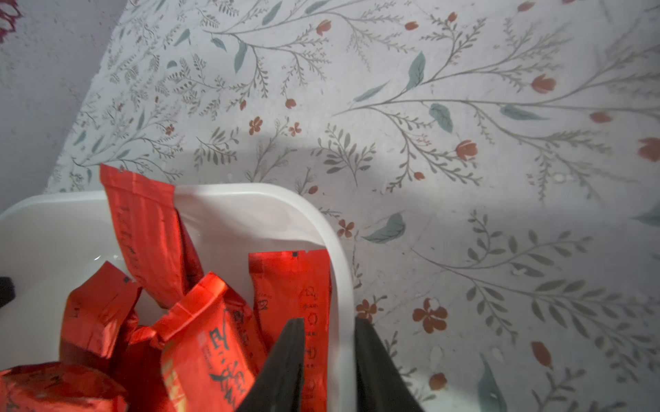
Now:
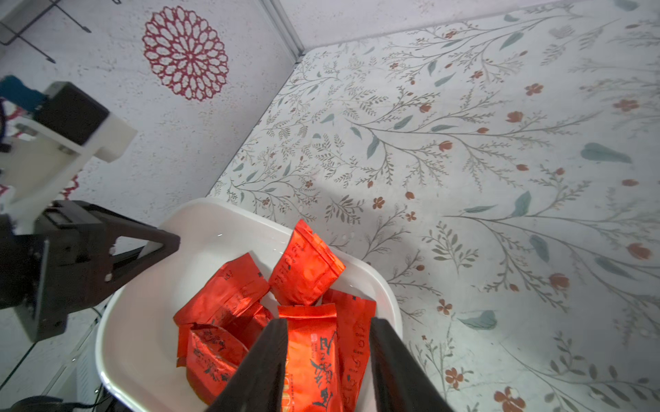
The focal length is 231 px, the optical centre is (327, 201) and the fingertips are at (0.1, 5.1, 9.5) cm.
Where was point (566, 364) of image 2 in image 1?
[484, 247]
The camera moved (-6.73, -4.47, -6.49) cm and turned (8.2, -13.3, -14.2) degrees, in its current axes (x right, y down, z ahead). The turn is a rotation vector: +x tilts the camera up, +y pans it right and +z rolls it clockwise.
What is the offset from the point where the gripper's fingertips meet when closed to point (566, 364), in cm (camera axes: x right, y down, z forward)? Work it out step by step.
Same point in image 1: (484, 247)
Lens distortion: small, but non-square pixels can throw off triangulation
Estimated depth ≈ 16.3 cm
Right of the camera ≈ 16.9 cm
Down from the camera ≈ 10.8 cm
Offset = (right, down, depth) − fingertips = (16.9, 10.8, 16.3) − (0.1, 5.1, 9.5) = (16.8, 5.7, 6.8) cm
If I closed now, would that point be between the fingertips? no
